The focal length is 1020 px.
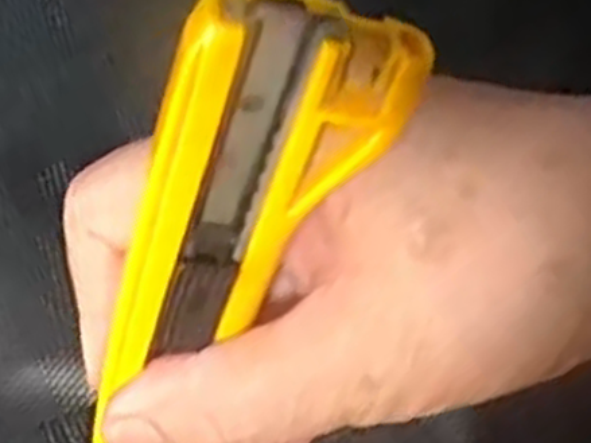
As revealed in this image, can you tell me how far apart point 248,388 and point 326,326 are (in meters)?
0.02

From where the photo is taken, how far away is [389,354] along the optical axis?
0.639 feet

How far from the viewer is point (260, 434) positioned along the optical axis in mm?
203

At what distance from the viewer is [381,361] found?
19.5 cm

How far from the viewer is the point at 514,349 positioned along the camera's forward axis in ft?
0.63

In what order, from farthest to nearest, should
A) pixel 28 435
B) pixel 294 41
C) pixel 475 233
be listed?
pixel 28 435
pixel 475 233
pixel 294 41

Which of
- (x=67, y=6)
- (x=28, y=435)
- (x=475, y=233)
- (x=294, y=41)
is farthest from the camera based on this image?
(x=67, y=6)

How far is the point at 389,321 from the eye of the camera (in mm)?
194

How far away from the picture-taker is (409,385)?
7.72 inches

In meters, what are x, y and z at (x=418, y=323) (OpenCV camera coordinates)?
(0.023, 0.019, 0.193)

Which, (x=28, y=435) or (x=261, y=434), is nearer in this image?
(x=261, y=434)

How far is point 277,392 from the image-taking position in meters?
0.20

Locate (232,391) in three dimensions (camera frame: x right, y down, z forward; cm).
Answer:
(-1.3, 3.4, 20.2)

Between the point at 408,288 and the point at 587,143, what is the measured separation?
44 millimetres

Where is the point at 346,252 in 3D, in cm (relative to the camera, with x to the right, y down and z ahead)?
(1.0, 0.6, 19.8)

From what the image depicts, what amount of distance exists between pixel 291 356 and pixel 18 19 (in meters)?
0.15

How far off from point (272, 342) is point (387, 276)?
0.03m

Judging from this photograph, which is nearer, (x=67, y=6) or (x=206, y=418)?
(x=206, y=418)

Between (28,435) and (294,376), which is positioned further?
(28,435)

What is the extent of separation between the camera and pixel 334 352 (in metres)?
0.20

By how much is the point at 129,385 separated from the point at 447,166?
0.08 metres

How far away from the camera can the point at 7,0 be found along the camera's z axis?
29.9cm
